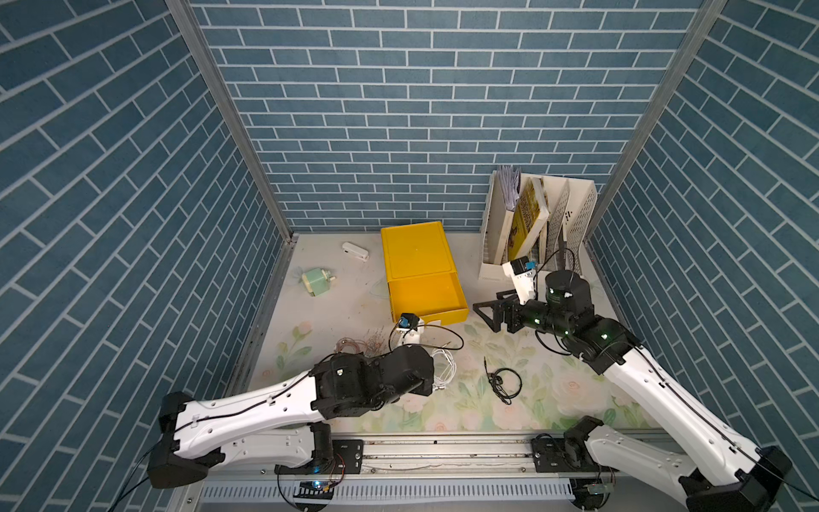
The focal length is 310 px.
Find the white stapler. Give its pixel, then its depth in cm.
(349, 248), 115.1 cm
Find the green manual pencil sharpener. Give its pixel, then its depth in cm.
(317, 280), 99.7 cm
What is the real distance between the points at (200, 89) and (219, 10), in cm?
18.9
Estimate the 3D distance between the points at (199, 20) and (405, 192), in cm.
68.3
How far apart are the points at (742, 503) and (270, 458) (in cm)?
67.9
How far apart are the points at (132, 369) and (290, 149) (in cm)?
69.1
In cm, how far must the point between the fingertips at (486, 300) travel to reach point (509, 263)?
12.2
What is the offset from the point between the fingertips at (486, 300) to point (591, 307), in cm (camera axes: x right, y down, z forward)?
15.1, -1.0, -17.4
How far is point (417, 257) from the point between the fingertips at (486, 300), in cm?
24.4
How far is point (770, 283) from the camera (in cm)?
60.3
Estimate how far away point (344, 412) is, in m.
0.449
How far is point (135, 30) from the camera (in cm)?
60.9
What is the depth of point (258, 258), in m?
1.073
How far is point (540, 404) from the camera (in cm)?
83.6
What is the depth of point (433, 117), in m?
0.920
